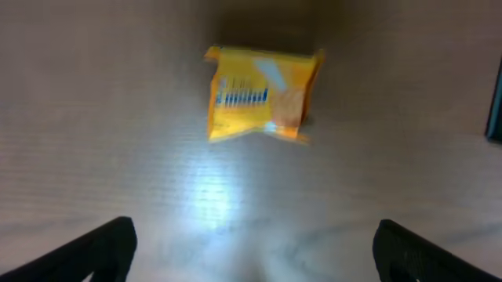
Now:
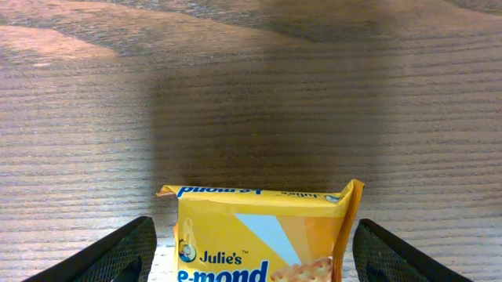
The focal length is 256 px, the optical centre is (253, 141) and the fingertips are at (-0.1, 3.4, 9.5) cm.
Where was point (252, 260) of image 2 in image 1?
[259, 86]
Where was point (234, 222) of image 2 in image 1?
[251, 65]
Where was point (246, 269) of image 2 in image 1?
[256, 91]
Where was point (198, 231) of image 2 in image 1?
[231, 69]
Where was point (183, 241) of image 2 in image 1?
[221, 75]
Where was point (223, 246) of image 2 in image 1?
[243, 77]
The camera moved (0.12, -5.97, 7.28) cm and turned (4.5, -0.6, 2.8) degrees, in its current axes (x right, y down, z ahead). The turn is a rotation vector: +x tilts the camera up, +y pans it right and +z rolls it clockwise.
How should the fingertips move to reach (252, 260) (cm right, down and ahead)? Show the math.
Same point in image 1: (259, 86)
Lens distortion: small
With the camera's turn undone = (259, 86) rotated by (-4.5, 0.6, -2.8) degrees = (259, 106)
Parallax in y = 106 - 260 = -154 px
Pixels from centre = 106 - 141 = -35 px
Depth = (focal length × move down - pixels from centre × move ahead) / parallax = (256 × (-5.97) - (-35) × 7.28) / (-154) = (-1528.32 - (-254.8)) / (-154) = -1273.52 / (-154) = 8.3 cm
Right of the camera = (x - centre x) × depth / focal length = (252 - 253) × 8.3 / 256 = 0.0 cm
Down from the camera = (y - centre y) × depth / focal length = (260 - 141) × 8.3 / 256 = 3.9 cm
Offset = (right, down, depth) - fingertips = (0.0, 3.9, 8.3) - (-0.1, 3.4, 9.5) = (0.1, 0.5, -1.2) cm
Is that point where the fingertips would close? yes
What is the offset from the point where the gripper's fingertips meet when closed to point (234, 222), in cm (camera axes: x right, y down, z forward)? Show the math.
Same point in image 1: (251, 65)
Lens distortion: small
With the camera's turn undone = (251, 65) rotated by (-4.5, 0.6, -2.8) degrees = (251, 87)
Parallax in y = 87 - 222 = -135 px
Pixels from centre = 87 - 141 = -54 px
Depth = (focal length × move down - pixels from centre × move ahead) / parallax = (256 × (-5.97) - (-54) × 7.28) / (-135) = (-1528.32 - (-393.12)) / (-135) = -1135.2 / (-135) = 8.4 cm
Right of the camera = (x - centre x) × depth / focal length = (234 - 253) × 8.4 / 256 = -0.6 cm
Down from the camera = (y - centre y) × depth / focal length = (222 - 141) × 8.4 / 256 = 2.7 cm
Offset = (right, down, depth) - fingertips = (-0.6, 2.7, 8.4) - (-0.1, 3.4, 9.5) = (-0.5, -0.7, -1.1) cm
Is that point where the fingertips would close? maybe
